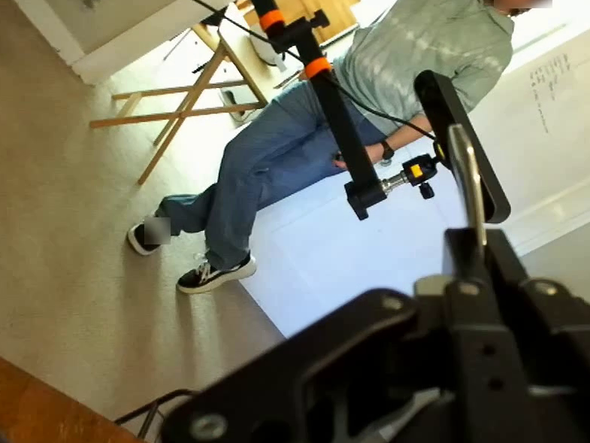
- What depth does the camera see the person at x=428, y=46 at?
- 164 centimetres, roughly.
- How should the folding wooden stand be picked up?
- Grip its frame, avoiding the hinges
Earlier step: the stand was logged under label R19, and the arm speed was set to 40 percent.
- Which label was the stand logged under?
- The stand was logged under label R19.
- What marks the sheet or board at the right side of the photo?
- Dark handwriting
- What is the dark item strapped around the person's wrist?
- A wristwatch
